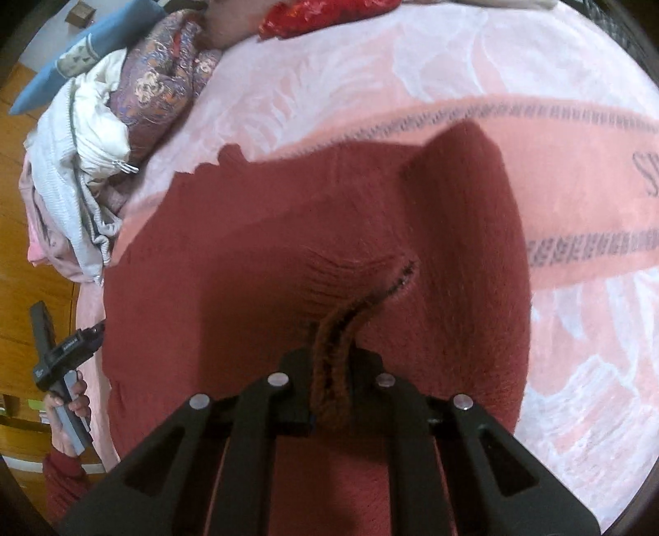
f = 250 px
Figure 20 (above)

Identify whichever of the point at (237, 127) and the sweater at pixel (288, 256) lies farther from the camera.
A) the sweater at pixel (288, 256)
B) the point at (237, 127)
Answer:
B) the point at (237, 127)
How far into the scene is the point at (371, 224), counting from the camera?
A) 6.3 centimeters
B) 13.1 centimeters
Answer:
B) 13.1 centimeters
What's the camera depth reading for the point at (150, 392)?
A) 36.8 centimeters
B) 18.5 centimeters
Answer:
B) 18.5 centimeters
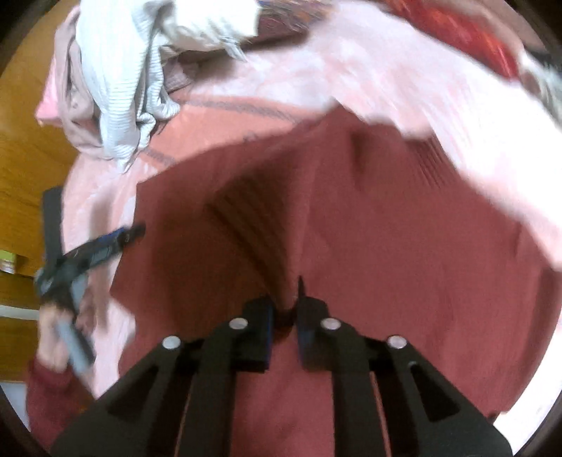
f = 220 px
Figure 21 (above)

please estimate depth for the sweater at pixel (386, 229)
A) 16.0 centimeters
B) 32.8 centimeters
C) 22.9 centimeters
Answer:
A) 16.0 centimeters
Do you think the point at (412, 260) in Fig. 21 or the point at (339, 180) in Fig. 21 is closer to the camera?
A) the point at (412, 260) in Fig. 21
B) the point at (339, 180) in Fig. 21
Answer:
A) the point at (412, 260) in Fig. 21
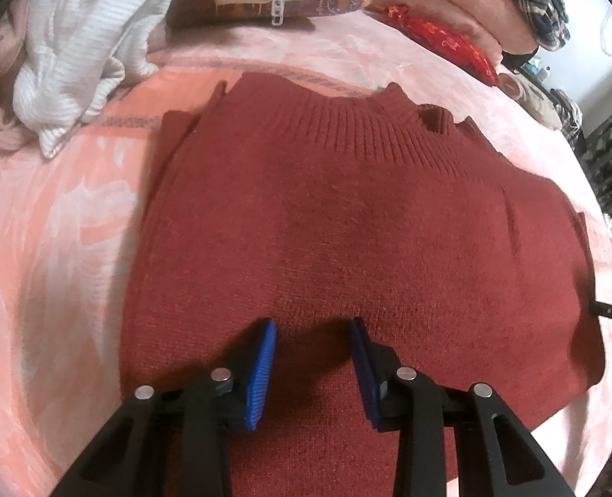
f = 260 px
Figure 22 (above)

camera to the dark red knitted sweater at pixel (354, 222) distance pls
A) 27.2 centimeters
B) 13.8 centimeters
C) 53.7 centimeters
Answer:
B) 13.8 centimeters
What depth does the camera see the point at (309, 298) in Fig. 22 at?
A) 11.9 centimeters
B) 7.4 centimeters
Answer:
A) 11.9 centimeters
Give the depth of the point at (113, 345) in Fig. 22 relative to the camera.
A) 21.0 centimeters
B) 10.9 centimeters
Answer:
B) 10.9 centimeters
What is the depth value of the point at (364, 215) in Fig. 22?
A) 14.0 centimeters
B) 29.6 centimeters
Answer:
A) 14.0 centimeters
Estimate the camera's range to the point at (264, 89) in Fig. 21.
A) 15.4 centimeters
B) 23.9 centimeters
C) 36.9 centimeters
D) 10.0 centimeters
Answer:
B) 23.9 centimeters
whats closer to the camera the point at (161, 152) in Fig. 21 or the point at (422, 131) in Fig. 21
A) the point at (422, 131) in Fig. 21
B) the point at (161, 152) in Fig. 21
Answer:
A) the point at (422, 131) in Fig. 21
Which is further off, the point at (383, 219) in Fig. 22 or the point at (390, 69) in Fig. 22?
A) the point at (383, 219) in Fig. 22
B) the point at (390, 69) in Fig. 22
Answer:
B) the point at (390, 69) in Fig. 22
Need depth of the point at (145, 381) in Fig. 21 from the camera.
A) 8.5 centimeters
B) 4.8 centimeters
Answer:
B) 4.8 centimeters
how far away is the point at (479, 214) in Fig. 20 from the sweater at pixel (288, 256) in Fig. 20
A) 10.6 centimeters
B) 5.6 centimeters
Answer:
A) 10.6 centimeters
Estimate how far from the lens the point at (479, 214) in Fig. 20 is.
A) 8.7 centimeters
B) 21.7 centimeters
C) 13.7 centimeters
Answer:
A) 8.7 centimeters
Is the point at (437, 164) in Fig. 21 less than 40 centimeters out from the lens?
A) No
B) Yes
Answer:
B) Yes
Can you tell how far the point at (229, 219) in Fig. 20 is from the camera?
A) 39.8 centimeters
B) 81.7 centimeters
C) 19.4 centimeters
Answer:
C) 19.4 centimeters
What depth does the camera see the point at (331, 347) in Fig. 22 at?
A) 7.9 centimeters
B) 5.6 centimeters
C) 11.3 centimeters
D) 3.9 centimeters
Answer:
C) 11.3 centimeters
